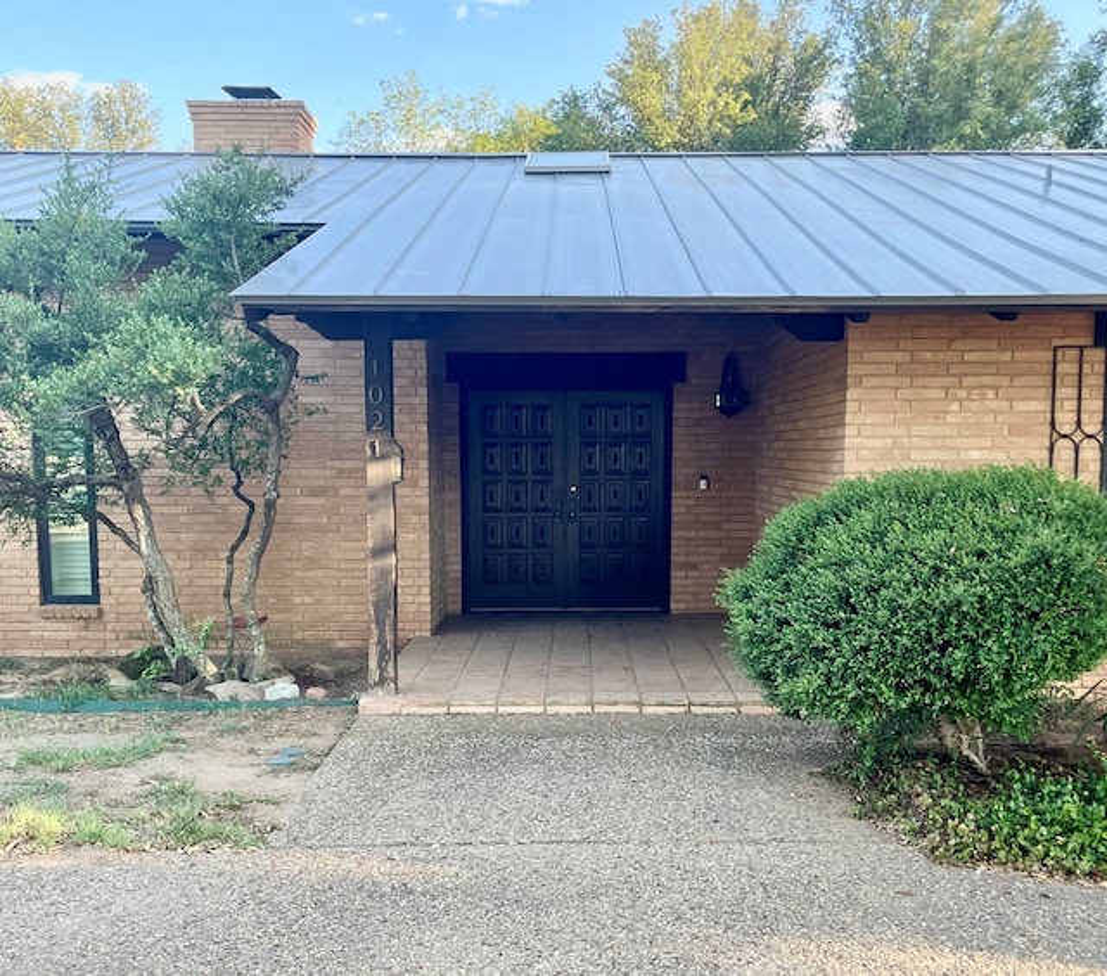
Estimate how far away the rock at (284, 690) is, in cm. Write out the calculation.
Edges: (264, 692), (299, 690)
Physical size ≈ 25.8 cm
Size in pixels = √((299 - 264)² + (692 - 690)²) = 35 px
Focal length ≈ 810 px
Depth = focal length · physical size / size in pixels = 810 · 25.8 / 35 = 597.1 cm
